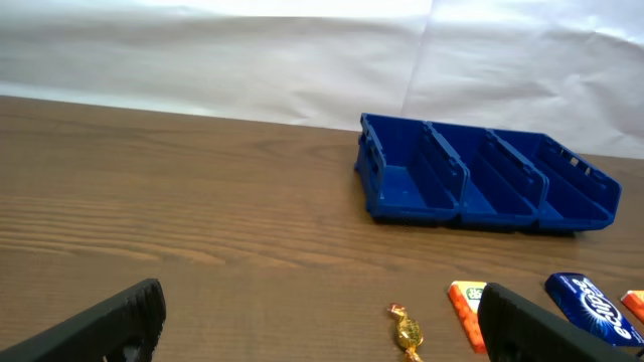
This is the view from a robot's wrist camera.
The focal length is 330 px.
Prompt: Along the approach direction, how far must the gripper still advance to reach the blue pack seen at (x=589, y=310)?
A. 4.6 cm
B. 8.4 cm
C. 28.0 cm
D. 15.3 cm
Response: D

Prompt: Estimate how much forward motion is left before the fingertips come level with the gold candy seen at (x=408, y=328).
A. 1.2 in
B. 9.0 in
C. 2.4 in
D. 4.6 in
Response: D

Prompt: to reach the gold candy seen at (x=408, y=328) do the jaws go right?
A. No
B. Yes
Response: B

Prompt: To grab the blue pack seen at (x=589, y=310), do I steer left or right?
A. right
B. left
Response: A

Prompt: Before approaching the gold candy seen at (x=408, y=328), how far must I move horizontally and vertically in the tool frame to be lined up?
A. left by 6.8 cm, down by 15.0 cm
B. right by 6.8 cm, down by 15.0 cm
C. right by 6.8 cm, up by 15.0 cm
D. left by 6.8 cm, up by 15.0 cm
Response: B

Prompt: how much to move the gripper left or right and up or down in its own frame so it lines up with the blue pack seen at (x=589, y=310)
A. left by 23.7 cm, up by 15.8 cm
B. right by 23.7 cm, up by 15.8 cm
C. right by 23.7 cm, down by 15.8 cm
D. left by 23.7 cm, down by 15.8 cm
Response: C

